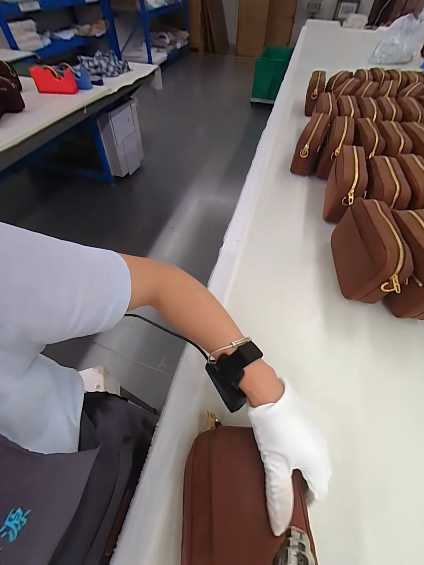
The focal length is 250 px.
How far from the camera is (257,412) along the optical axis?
27.3cm

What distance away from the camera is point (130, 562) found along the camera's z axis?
0.275 metres

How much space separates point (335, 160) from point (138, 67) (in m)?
1.596

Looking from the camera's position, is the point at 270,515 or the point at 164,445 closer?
the point at 270,515

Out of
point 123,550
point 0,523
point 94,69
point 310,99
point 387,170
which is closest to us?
point 0,523

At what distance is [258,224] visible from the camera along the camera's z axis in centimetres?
66.5

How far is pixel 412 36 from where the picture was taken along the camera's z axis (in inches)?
61.40

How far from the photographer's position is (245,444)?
285mm

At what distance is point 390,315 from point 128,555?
1.710 feet

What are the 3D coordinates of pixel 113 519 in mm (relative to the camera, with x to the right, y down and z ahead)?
(-135, 325, 339)

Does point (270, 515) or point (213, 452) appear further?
point (213, 452)

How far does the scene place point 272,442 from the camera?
26.3 cm

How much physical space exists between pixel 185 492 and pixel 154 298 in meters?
0.222

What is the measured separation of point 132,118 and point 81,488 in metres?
2.239

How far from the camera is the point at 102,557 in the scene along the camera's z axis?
0.325 metres

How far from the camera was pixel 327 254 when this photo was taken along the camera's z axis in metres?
0.569

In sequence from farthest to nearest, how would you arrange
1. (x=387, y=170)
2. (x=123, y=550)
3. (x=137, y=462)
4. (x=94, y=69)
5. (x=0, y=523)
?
1. (x=94, y=69)
2. (x=387, y=170)
3. (x=137, y=462)
4. (x=123, y=550)
5. (x=0, y=523)

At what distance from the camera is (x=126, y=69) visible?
1.569 meters

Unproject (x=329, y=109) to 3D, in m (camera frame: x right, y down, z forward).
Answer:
(0.365, -0.538, 0.769)

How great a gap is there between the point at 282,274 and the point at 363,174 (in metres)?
0.270

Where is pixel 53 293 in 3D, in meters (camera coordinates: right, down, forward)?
(-0.129, 0.009, 0.201)

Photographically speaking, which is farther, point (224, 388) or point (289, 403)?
point (224, 388)

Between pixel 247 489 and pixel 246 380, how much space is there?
4.15 inches
